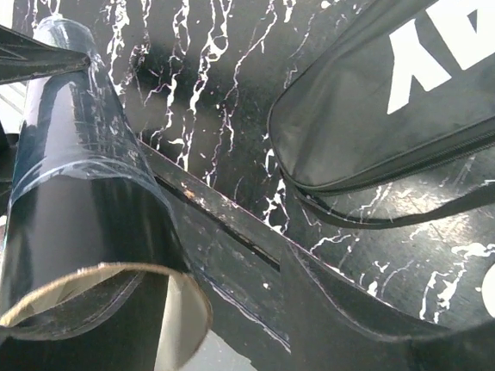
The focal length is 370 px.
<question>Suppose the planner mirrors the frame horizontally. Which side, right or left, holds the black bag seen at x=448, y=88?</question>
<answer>left</answer>
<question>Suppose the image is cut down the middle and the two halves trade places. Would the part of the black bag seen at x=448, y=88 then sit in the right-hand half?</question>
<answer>no</answer>
